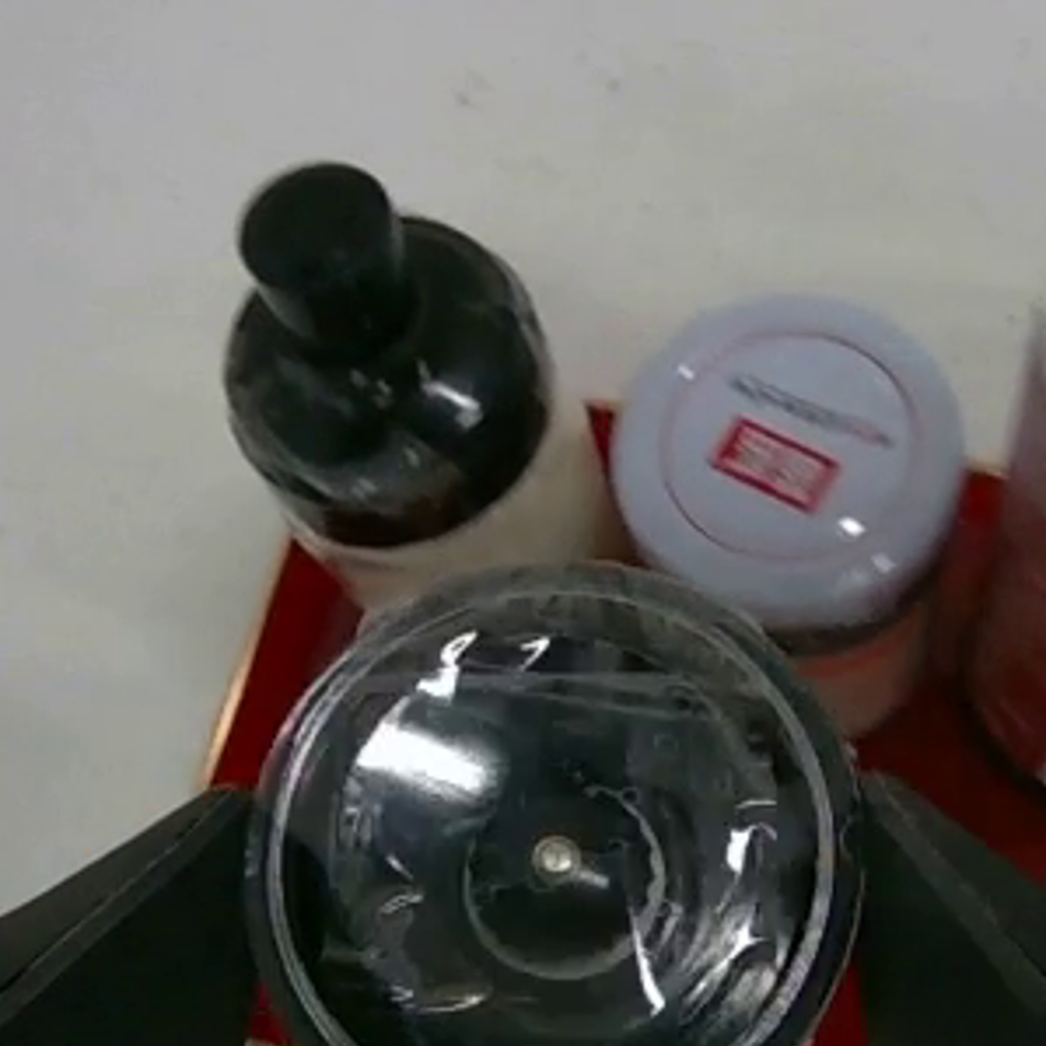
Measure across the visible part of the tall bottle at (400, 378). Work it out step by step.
Physical size ≈ 5.7 cm
Edge pixels: (234, 430), (542, 335)
Size in pixels = √((542 − 234)² + (430 − 335)²) = 322 px
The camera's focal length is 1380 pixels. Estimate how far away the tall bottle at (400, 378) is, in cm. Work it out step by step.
Depth = focal length × physical size ÷ size in pixels = 1380 × 5.7 ÷ 322 = 24.4 cm
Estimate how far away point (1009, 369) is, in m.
0.344
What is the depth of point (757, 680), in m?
0.142
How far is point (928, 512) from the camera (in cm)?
23.5
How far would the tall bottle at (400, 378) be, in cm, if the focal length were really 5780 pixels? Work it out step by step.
Depth = focal length × physical size ÷ size in pixels = 5780 × 5.7 ÷ 322 = 102.3 cm
